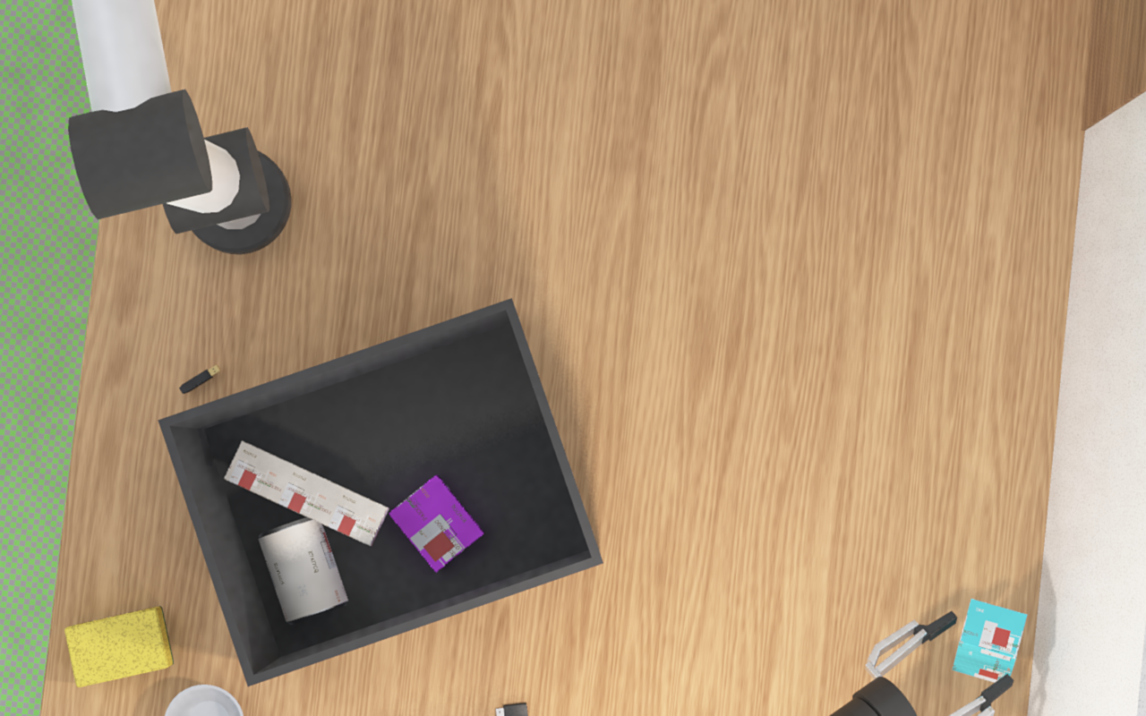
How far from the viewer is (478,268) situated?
255.0cm

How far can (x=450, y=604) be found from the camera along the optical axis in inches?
92.90

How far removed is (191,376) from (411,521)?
0.312 m

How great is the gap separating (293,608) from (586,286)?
0.503 metres

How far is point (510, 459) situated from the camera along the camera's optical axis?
2.536 meters

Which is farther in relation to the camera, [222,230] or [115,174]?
[222,230]

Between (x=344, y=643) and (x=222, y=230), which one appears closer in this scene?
(x=344, y=643)

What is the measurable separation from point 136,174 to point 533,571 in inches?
30.82

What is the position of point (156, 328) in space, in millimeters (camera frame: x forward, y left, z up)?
(2546, 488, 34)

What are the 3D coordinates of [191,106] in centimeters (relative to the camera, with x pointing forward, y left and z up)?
(194.8, 34.2, 22.6)

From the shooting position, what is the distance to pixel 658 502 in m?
2.537

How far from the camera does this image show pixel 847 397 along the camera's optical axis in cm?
254.3

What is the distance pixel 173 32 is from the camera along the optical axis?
2564 mm

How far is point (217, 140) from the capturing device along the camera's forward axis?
2.334 meters

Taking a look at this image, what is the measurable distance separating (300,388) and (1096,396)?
87.7 centimetres

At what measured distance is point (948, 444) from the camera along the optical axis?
2.540 m
